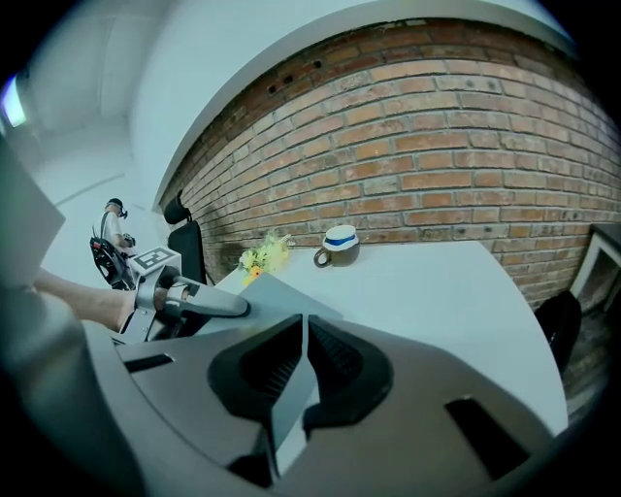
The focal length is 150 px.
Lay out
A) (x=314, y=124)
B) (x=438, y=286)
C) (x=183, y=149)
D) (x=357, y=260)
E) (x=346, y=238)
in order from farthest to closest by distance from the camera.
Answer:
1. (x=183, y=149)
2. (x=314, y=124)
3. (x=357, y=260)
4. (x=346, y=238)
5. (x=438, y=286)

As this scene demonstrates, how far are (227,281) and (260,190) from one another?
0.426 meters

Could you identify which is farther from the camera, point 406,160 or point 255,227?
point 255,227

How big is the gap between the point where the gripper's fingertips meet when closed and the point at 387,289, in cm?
22.7

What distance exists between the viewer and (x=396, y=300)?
23.1cm

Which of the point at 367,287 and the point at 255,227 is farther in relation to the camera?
the point at 255,227

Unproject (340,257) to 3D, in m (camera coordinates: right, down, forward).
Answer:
(0.079, 0.033, 0.353)

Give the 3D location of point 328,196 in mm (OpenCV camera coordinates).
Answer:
(76, -176, 524)

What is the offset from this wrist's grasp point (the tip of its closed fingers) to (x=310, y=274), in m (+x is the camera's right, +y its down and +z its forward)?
(0.016, 0.027, 0.278)

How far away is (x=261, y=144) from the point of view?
21.09 inches

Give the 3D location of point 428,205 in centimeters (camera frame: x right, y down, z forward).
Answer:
(38.4, -12.4, 38.2)

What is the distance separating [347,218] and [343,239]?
220 millimetres

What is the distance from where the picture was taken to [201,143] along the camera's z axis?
677 mm

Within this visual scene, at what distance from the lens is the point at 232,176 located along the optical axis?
68.8 centimetres

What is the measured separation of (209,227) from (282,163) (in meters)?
0.872

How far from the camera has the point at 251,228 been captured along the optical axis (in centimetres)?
80.0

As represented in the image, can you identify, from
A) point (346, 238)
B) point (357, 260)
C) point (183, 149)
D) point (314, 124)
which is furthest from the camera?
point (183, 149)

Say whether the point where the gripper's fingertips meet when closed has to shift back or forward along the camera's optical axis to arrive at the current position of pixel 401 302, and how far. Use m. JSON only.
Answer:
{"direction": "forward", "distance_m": 0.117}

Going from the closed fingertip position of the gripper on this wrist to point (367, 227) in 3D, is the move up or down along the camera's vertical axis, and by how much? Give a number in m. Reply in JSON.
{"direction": "up", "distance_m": 0.113}

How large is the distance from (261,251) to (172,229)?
2.113 m

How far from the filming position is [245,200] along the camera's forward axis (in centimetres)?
72.2

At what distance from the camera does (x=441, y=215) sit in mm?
372

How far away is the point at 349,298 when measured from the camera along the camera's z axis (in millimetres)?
274

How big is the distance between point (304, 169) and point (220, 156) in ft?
1.710

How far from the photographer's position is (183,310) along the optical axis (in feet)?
0.477

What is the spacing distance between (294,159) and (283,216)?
253 mm

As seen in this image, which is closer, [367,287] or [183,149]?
[367,287]
